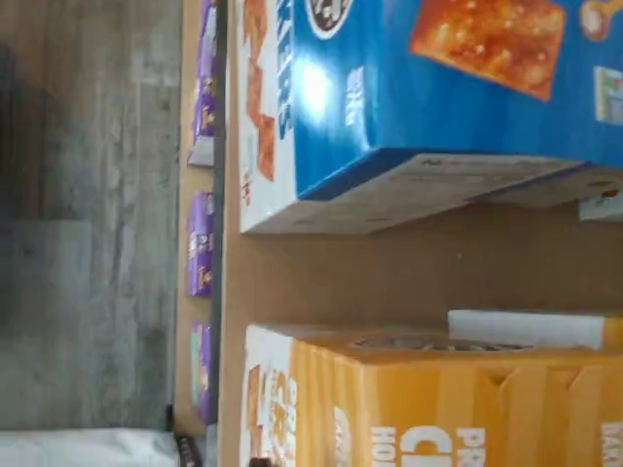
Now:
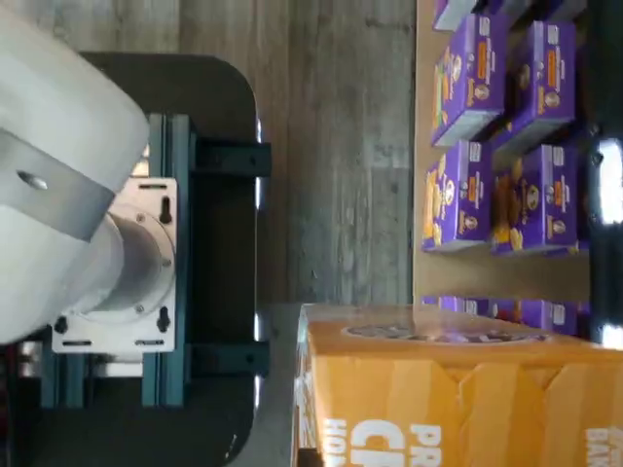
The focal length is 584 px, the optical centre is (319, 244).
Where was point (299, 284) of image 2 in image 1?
[56, 201]
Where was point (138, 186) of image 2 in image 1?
out of view
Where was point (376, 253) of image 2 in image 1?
[144, 171]
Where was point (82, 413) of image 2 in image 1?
out of view
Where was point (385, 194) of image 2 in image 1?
[156, 111]
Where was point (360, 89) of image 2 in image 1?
[128, 1]
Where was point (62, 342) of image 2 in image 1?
out of view
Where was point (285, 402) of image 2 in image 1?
[38, 327]
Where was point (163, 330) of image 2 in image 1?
out of view
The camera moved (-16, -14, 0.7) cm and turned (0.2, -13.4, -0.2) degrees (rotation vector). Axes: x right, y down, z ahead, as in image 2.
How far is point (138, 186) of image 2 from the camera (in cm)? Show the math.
Same point in image 1: out of view, so can't triangulate
Depth ≈ 64.7 cm
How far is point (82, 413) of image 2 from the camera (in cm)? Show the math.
Same point in image 1: out of view, so can't triangulate
Depth ≈ 68.9 cm
